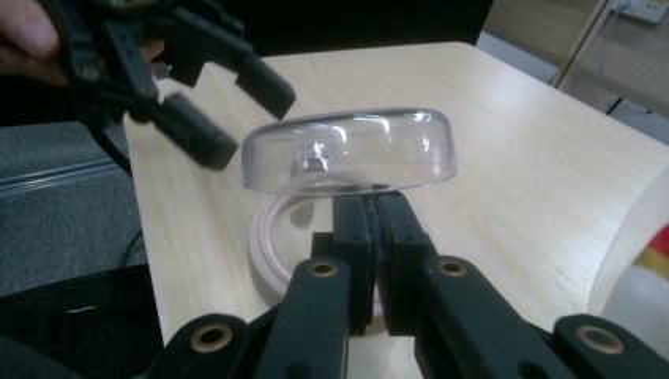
Input: How much farther off is the point at [161, 43] than the point at [26, 57]? [cm] Round it.
Output: 4 cm.
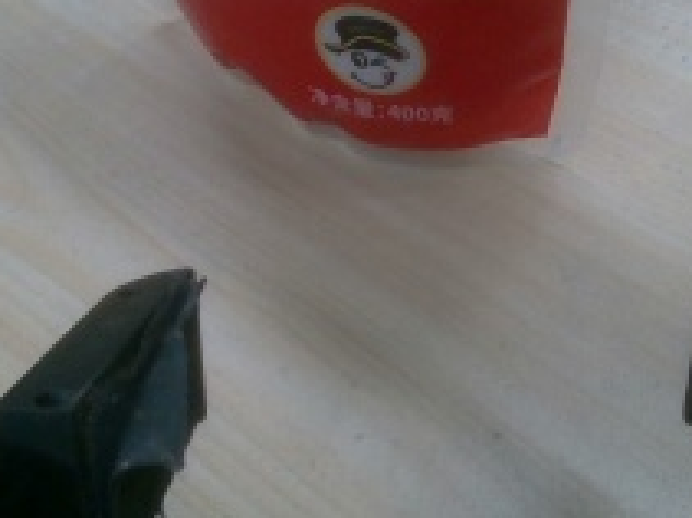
Input: How much farther off is the point at [582, 188] than the point at [395, 391]? [cm] Round it.
Output: 2 cm.
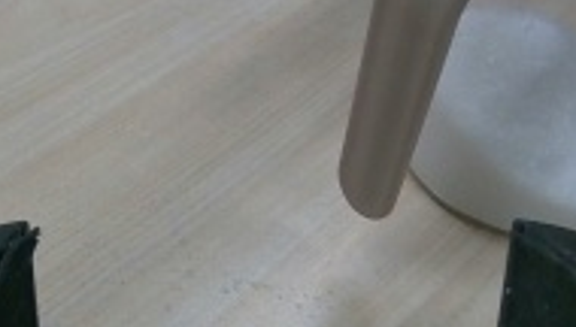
Input: How much farther off is the point at [356, 46] than the point at [137, 225]? [cm] Round it.
Output: 6 cm.
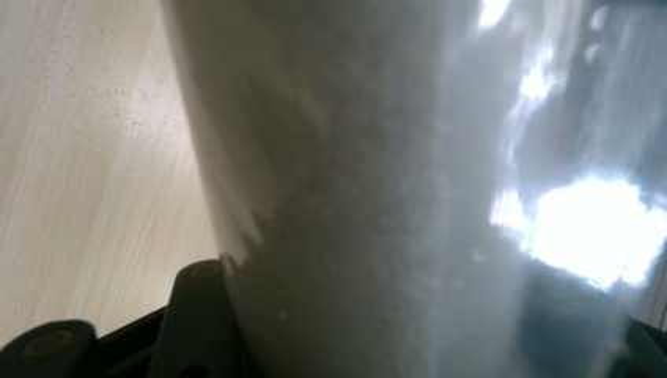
Input: How much farther off is the point at [167, 22] than the point at [70, 248]? [cm] Round it.
Output: 3 cm.
